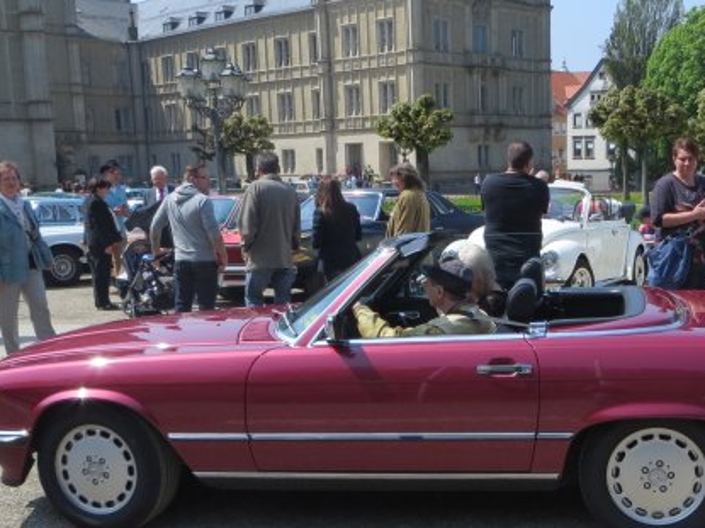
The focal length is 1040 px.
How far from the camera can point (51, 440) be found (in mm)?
5315

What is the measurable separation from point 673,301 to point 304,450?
2164mm

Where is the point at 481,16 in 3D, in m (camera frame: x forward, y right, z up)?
(74.83, 9.26, 17.59)

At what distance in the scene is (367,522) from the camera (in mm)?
5329

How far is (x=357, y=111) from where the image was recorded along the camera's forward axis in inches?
2905

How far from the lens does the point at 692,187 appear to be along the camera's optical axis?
8.14 metres

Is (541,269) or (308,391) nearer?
(308,391)

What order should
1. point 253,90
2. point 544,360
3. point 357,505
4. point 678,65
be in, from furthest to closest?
point 253,90 > point 678,65 > point 357,505 > point 544,360

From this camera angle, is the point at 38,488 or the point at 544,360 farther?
the point at 38,488

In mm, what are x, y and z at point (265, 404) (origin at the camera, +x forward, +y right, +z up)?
(4948, -408, -671)

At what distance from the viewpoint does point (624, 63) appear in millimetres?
78815

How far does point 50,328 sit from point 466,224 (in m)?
9.85

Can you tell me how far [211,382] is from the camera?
198 inches

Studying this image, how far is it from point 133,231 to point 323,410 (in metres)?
8.91

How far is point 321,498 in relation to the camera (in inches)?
228

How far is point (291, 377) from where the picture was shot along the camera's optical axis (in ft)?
16.2

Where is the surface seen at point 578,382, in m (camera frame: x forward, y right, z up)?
(4.62, 1.03, -0.54)

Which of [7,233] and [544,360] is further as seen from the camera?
[7,233]

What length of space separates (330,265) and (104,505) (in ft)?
18.1

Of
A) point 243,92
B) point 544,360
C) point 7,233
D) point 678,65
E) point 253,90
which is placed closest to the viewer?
point 544,360

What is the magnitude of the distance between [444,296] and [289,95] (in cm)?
7438

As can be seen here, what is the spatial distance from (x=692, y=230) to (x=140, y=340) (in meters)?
4.61

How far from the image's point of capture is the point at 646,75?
72484 mm
